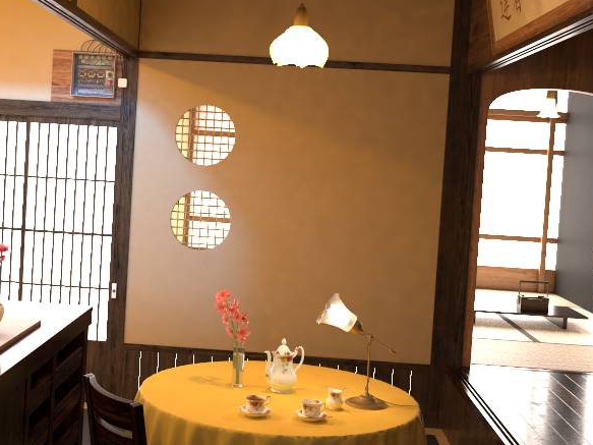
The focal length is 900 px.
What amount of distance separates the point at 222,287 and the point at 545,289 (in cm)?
546

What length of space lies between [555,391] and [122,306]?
2923mm

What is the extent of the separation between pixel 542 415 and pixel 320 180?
6.89ft

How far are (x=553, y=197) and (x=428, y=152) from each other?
9127mm

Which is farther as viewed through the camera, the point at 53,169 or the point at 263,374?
the point at 53,169

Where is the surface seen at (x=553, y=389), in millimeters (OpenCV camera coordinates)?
(1626, 1056, 5888)

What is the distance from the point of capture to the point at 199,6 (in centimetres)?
616

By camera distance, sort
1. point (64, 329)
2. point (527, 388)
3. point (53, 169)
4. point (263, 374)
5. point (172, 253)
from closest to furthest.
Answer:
point (64, 329) < point (263, 374) < point (527, 388) < point (172, 253) < point (53, 169)

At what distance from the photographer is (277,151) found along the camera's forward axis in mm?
6237

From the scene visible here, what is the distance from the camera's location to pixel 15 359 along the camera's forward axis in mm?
3416

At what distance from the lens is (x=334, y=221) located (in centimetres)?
628

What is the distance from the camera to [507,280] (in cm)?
1058

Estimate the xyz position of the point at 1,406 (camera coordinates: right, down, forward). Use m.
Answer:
(-1.09, 0.68, 3.27)

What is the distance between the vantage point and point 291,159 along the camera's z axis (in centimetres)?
624

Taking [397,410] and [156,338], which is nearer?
[397,410]

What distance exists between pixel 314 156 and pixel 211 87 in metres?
0.86

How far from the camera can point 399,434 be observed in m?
3.91

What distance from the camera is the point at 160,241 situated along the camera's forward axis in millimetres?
6274

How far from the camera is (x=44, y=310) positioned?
4483 mm

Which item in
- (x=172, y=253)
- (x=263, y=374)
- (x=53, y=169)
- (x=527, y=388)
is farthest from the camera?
(x=53, y=169)

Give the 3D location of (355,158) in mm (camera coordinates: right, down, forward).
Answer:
(403, -442, 6244)

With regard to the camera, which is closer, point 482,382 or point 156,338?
point 482,382

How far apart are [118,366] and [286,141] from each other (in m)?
1.97
